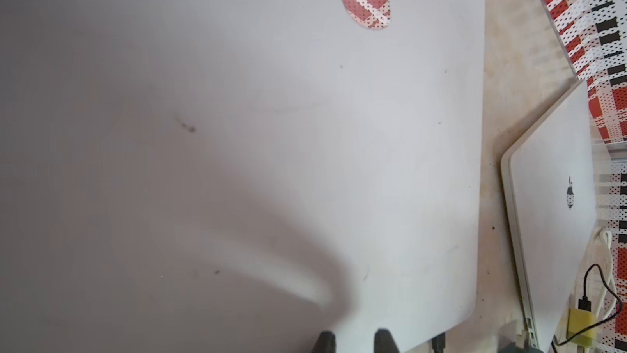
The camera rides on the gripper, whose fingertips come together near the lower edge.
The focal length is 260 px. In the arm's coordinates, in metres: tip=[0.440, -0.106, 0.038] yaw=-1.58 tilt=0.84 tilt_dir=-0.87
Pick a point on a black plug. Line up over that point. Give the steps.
Black plug: at (438, 342)
Spot straight below the gripper: (336, 335)
Gap right in the picture ≈ 0.082 m
Gap up in the picture ≈ -0.030 m
Picture right, in the arm's axes = (cos(yaw), sin(yaw)) = (cos(-1.58), sin(-1.58)) = (-0.009, -1.000)
Picture up, in the arm's axes = (-sin(yaw), cos(yaw)) = (1.000, -0.009)
Move = gap right × picture right + gap up × picture up = 0.082 × (-0.009, -1.000) + (-0.030) × (1.000, -0.009) = (-0.031, -0.082) m
New position = tip + move = (0.440, -0.106) + (-0.031, -0.082) = (0.409, -0.188) m
Distance to move = √((-0.031)² + (-0.082)²) = 0.088 m
Already lined up (within 0.02 m)? 0.088 ≥ 0.02, so no
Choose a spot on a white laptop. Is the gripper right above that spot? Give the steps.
White laptop: at (548, 163)
Spot straight below the gripper: (336, 335)
Gap right in the picture ≈ 0.261 m
Gap up in the picture ≈ 0.087 m
Picture right, in the arm's axes = (cos(yaw), sin(yaw)) = (cos(-1.58), sin(-1.58)) = (-0.009, -1.000)
Picture up, in the arm's axes = (-sin(yaw), cos(yaw)) = (1.000, -0.009)
Move = gap right × picture right + gap up × picture up = 0.261 × (-0.009, -1.000) + 0.087 × (1.000, -0.009) = (0.085, -0.262) m
New position = tip + move = (0.440, -0.106) + (0.085, -0.262) = (0.525, -0.368) m
Distance to move = √(0.085² + (-0.262)²) = 0.275 m
Lined up (within 0.02 m)? 0.275 ≥ 0.02, so no
